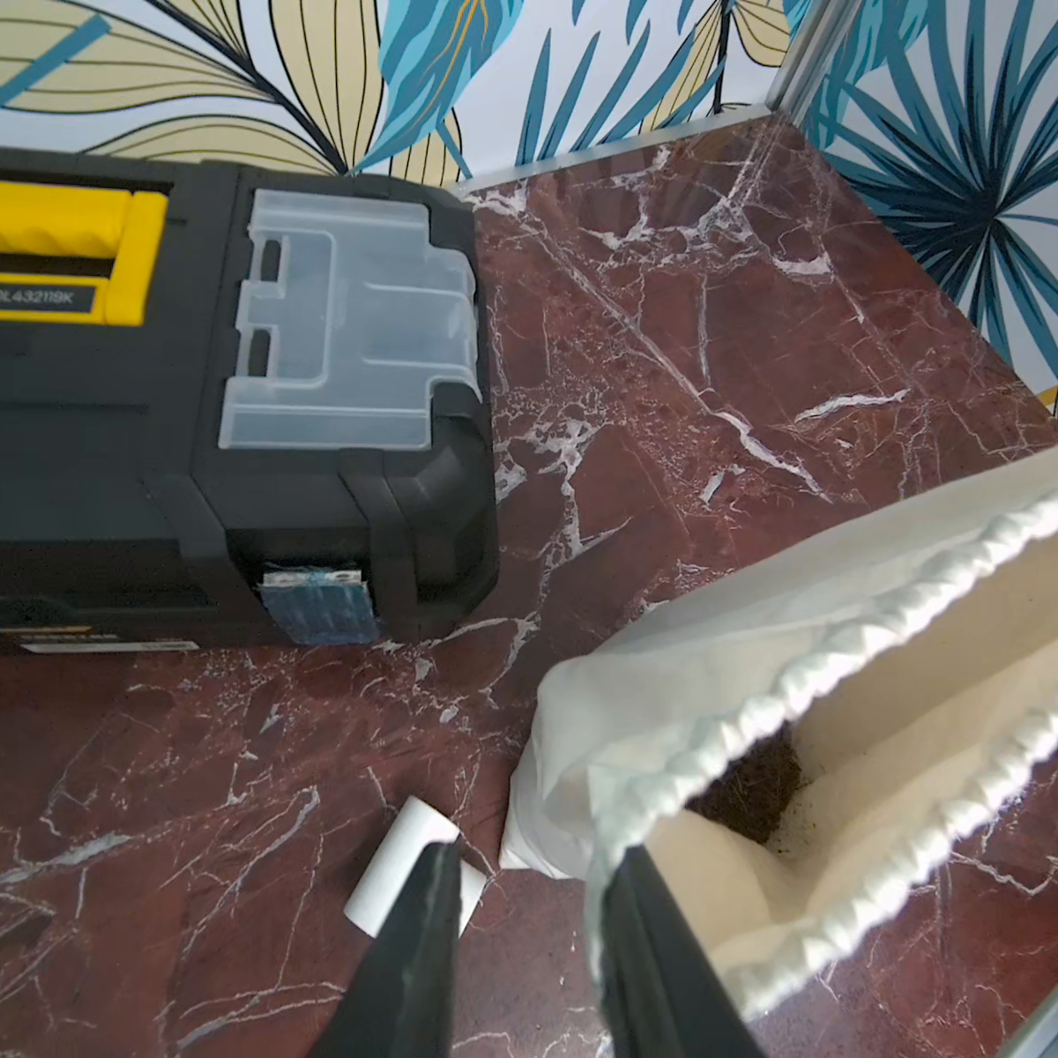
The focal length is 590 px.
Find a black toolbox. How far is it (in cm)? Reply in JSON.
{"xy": [51, 411], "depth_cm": 22.1}
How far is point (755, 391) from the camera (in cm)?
52.0
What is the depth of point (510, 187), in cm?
57.0
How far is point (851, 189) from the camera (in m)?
0.66
